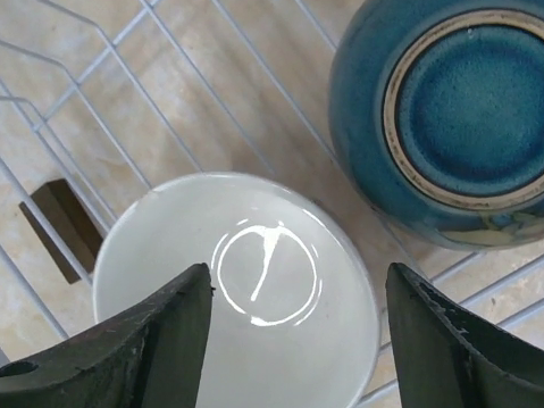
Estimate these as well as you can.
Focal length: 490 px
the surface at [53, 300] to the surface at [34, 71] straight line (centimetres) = 15.0
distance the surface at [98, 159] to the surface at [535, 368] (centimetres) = 28.2
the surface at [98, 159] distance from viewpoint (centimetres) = 30.7
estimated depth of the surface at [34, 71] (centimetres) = 30.8
